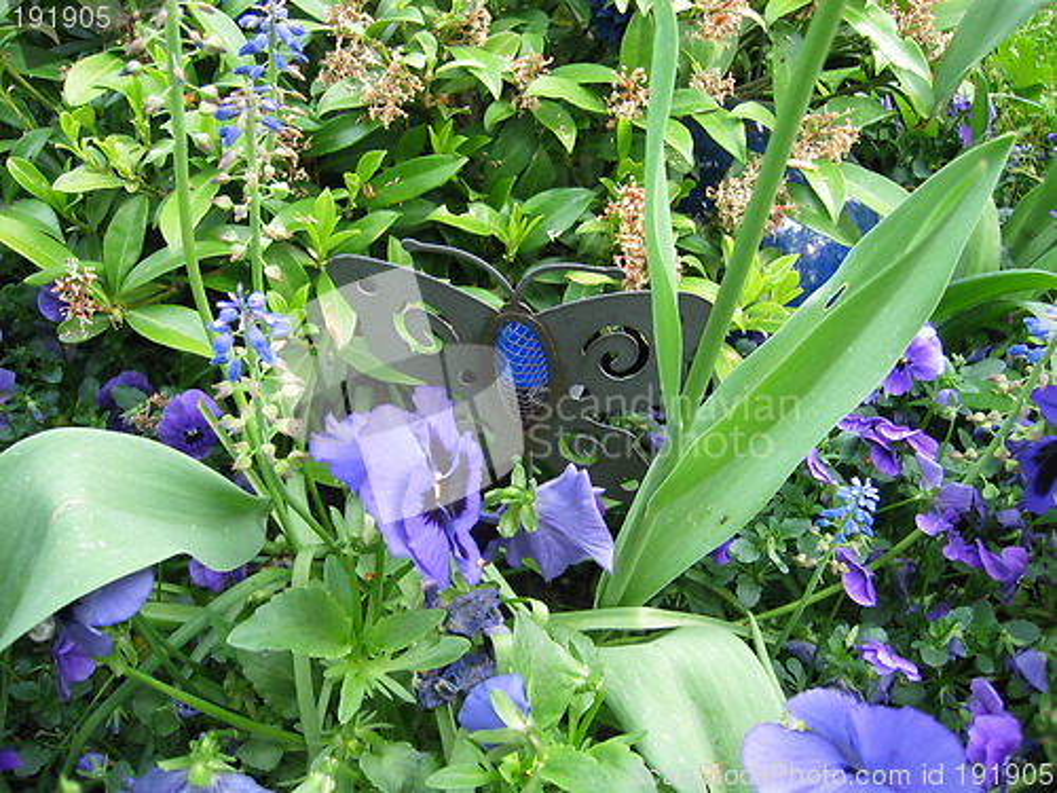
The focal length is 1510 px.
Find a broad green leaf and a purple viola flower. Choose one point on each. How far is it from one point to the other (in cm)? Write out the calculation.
Broad green leaf: at (802, 379), depth ≈ 49.3 cm
Purple viola flower: at (413, 481), depth ≈ 47.1 cm
Difference across the image ≈ 12.9 cm
Depth difference = 49.3 − 47.1 = 2.2 cm
Distance = √(difference across the image² + depth difference²) = √(12.9² + 2.2²) = 13.1 cm
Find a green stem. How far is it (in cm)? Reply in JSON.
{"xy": [214, 709], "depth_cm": 49.3}
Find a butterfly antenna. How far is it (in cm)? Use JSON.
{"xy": [459, 256], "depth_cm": 59.9}
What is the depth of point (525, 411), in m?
0.604
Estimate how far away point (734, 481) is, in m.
0.521
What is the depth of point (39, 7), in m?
0.692
